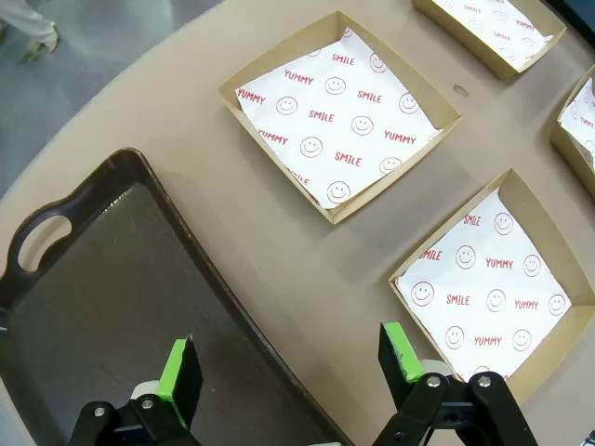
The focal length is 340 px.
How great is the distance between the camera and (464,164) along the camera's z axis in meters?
0.249

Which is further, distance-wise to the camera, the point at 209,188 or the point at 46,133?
the point at 46,133

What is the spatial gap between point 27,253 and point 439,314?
38.9 centimetres

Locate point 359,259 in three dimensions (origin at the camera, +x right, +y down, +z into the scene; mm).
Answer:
(50, 22, 244)

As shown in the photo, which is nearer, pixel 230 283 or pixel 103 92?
pixel 230 283

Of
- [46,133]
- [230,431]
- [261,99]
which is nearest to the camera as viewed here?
[230,431]

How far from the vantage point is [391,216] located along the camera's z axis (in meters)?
0.247

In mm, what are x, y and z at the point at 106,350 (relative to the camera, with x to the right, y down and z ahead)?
(-160, 105, 250)

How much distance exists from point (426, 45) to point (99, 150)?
0.329 meters

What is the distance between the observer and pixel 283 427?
8.94 inches

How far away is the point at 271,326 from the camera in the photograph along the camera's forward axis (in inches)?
9.54

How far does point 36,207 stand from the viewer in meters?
0.283

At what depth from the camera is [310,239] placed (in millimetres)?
250

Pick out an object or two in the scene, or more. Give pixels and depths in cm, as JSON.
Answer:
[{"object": "boxes", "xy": [338, 117], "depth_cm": 26.3}]

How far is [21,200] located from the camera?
287mm

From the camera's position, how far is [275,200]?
25.8 centimetres

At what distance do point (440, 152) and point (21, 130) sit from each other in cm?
147.2

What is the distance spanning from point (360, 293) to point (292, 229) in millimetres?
69
